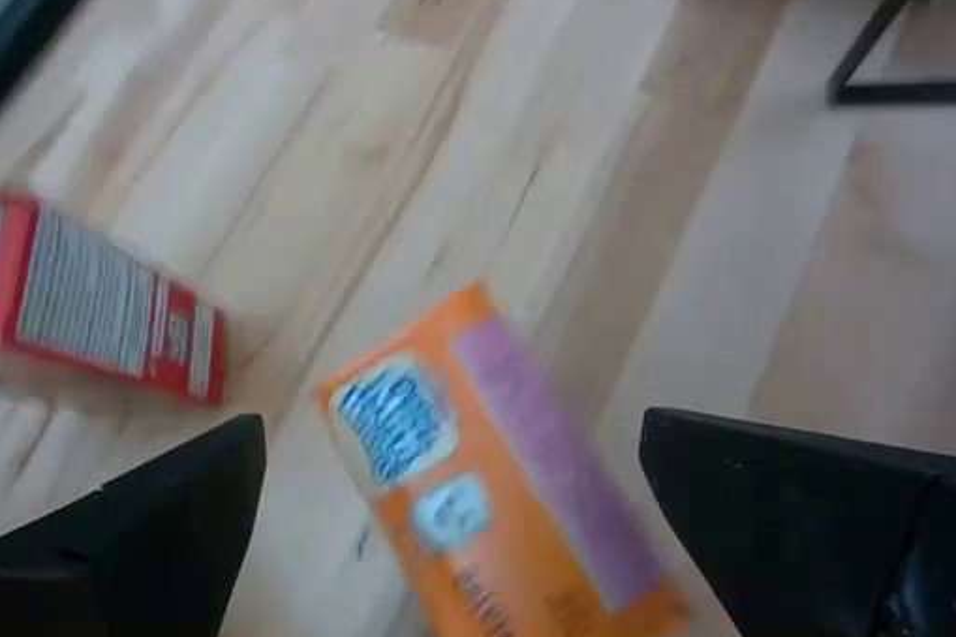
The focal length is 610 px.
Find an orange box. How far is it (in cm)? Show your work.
Location: (502, 498)
Opposite edges: (400, 566), (592, 449)
Apparent span = √((592 − 400)² + (566 − 449)²) = 225 px
Actual span ≈ 4.1 cm
Distance = focal length × actual span / apparent span = 610 × 4.1 / 225 = 11.1 cm
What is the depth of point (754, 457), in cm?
8.0
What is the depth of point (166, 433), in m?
0.285
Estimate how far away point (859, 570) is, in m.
0.062
